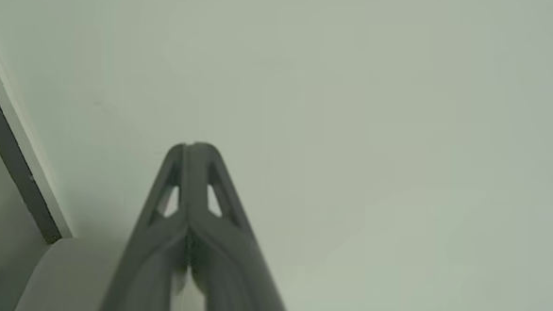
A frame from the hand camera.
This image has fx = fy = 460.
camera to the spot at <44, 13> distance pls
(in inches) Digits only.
22.2
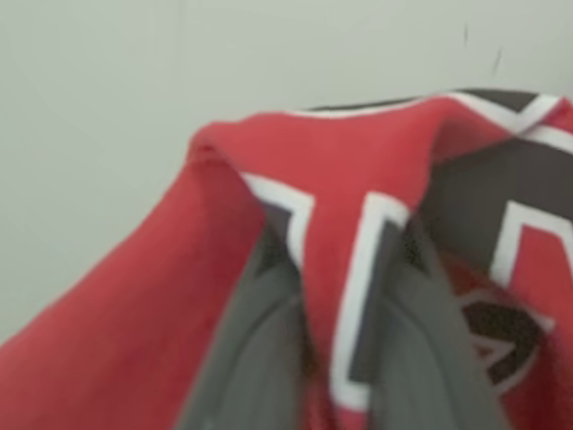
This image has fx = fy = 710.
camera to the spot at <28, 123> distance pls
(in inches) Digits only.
18.4
